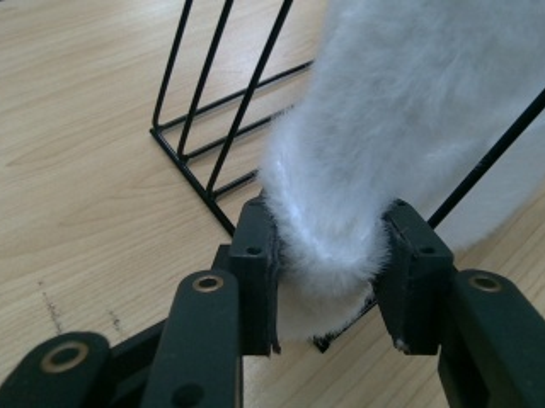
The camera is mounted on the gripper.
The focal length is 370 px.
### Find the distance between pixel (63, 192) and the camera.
202 mm

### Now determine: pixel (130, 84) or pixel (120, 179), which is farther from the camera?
Pixel (130, 84)

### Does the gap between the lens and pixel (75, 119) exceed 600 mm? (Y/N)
N

